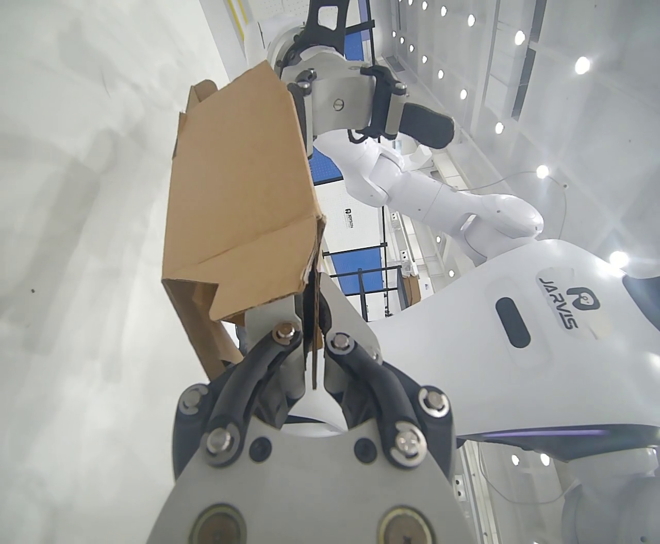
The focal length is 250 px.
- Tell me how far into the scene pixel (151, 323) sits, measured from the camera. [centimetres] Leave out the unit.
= 24.9
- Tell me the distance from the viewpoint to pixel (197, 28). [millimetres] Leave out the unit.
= 388
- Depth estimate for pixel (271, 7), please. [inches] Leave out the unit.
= 83.1
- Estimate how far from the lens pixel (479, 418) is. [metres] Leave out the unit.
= 0.310
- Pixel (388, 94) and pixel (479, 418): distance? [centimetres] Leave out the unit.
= 38.1
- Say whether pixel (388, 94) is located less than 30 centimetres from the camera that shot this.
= Yes.
